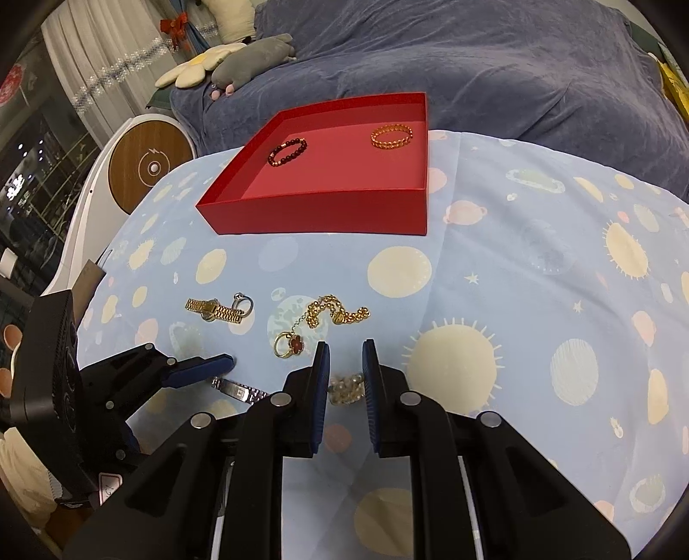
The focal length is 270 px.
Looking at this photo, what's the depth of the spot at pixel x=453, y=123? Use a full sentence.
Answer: In this image, the depth of the spot at pixel x=453, y=123 is roughly 0.609 m.
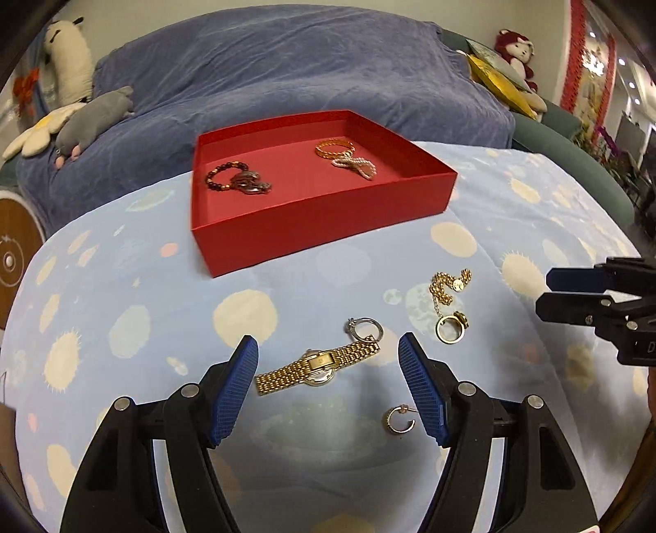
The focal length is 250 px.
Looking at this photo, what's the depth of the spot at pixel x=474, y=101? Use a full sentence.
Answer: In this image, the depth of the spot at pixel x=474, y=101 is roughly 0.820 m.
